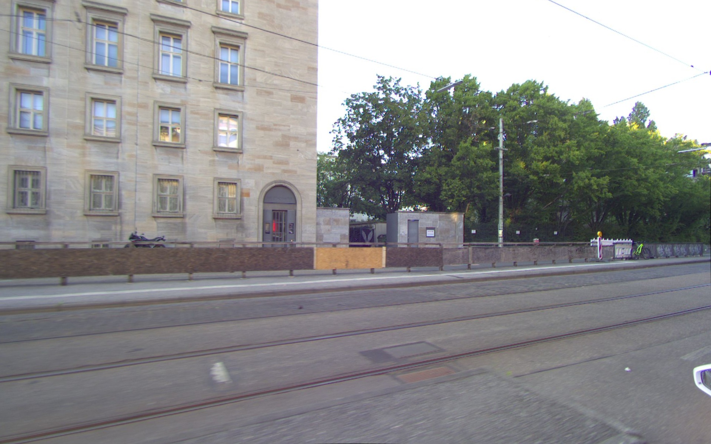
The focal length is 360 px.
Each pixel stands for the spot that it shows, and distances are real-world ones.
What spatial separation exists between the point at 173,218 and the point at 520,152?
94.1 feet

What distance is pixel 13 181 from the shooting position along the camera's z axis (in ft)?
63.7

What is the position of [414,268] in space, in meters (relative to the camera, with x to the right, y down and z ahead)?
(2.09, 1.55, 13.49)

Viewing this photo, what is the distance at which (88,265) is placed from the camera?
30.0ft

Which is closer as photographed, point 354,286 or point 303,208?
point 354,286

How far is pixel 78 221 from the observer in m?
20.3

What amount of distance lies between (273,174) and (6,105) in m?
14.1

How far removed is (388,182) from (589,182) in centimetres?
1655

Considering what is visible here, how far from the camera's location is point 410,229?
92.9 feet

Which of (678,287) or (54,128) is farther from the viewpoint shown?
(54,128)

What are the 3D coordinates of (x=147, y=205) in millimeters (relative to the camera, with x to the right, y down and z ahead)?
(-12434, -1060, 21513)

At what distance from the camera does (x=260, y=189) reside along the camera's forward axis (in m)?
23.8

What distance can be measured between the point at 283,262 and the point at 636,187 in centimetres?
3414

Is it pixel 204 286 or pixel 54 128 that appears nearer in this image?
pixel 204 286

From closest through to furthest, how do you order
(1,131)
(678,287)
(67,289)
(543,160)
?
(67,289)
(678,287)
(1,131)
(543,160)

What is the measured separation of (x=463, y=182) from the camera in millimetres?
29011

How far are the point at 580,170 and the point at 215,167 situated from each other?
2785 cm

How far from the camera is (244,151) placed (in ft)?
77.2

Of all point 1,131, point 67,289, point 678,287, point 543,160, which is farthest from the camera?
point 543,160

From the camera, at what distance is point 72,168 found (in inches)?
796

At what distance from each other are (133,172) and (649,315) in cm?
2390

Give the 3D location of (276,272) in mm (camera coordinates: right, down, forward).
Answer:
(-2630, 1484, 11705)

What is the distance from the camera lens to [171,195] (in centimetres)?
2229
